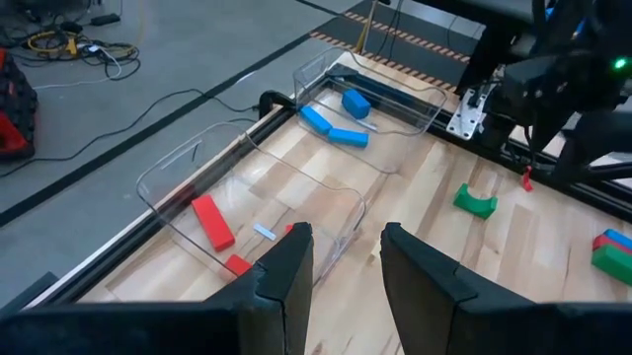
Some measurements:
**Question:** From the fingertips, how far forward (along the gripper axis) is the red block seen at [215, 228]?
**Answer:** 30.6 cm ahead.

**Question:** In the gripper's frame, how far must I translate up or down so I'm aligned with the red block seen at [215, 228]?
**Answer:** Move the gripper 16.3 cm down.

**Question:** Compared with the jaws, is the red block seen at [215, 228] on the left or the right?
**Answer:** I'm going with left.

